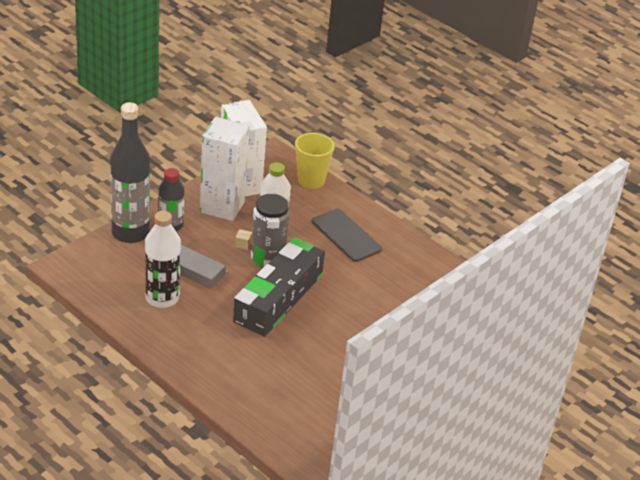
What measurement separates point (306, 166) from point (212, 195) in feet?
0.718

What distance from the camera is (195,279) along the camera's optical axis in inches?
103.51

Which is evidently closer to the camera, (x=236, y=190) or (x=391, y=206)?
(x=236, y=190)

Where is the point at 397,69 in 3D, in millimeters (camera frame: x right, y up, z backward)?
(285, 626, -4986)

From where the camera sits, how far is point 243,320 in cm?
253.7

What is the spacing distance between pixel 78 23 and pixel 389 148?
1.129 metres

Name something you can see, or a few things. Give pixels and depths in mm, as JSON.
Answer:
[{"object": "cup", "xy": [313, 159], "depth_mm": 2829}, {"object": "bottle", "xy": [172, 197], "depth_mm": 2687}]

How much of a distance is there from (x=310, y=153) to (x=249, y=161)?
168 mm

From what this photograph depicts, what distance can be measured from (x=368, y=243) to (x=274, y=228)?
0.773 ft

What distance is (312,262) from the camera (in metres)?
2.610

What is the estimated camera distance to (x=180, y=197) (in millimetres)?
2698

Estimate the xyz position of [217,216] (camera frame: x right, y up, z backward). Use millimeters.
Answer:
(-211, 48, -2791)

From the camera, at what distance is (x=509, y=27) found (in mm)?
5033

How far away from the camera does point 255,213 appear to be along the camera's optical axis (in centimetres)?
261.7

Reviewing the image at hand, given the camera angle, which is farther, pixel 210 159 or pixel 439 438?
pixel 210 159

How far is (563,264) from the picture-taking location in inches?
93.43

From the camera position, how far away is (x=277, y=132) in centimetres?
461.8

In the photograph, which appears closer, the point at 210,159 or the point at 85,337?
the point at 210,159
